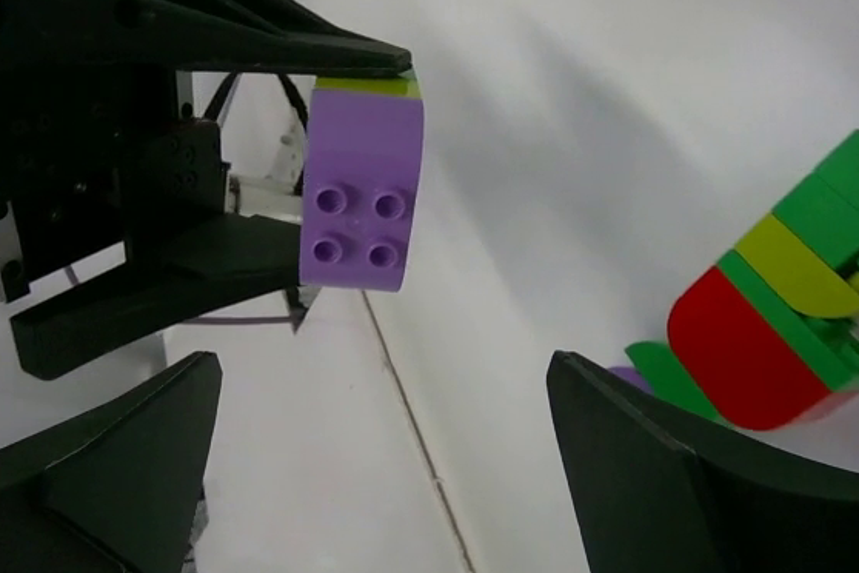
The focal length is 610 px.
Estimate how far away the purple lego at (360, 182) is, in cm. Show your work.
True size ≈ 5.7 cm
Endpoints: (350, 286), (370, 93)
Size in pixels = √((370 − 350)² + (286 − 93)²) = 194 px
Distance = focal length × true size ÷ size in pixels = 610 × 5.7 ÷ 194 = 17.9 cm
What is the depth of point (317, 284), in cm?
18.7
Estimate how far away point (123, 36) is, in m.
0.157
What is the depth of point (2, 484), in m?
0.071
